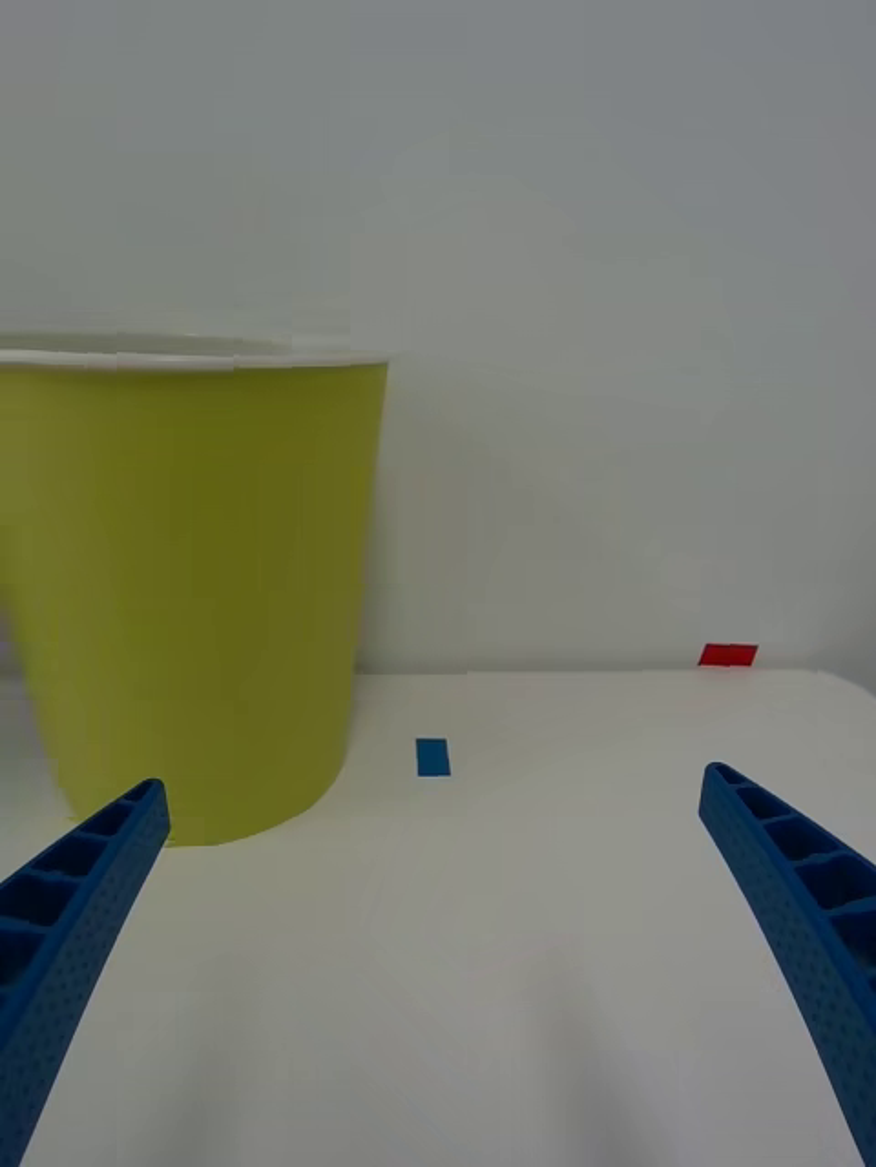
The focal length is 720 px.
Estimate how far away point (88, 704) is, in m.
0.31
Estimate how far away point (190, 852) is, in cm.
34.1
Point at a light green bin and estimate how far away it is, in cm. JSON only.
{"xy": [192, 584], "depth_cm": 28.5}
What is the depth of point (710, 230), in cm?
42.6
